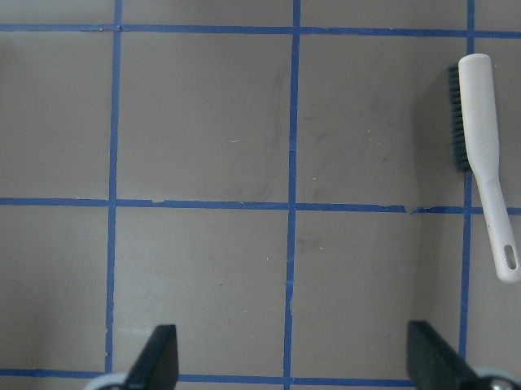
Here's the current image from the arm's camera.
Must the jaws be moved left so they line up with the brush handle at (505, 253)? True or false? false
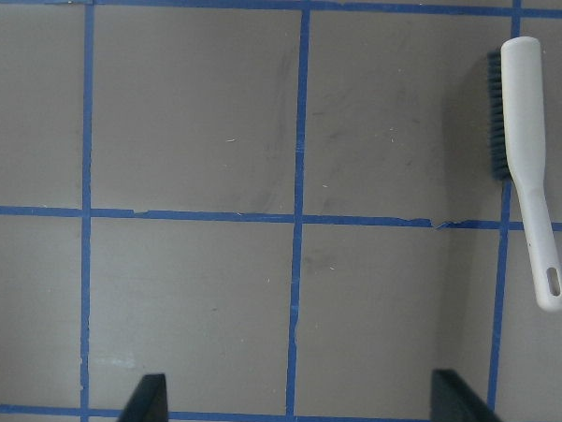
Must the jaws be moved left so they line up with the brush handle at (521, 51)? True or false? false
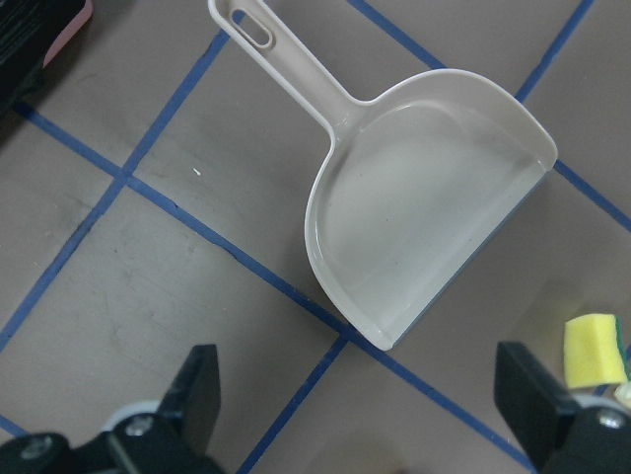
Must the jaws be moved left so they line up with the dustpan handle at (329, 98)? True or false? true
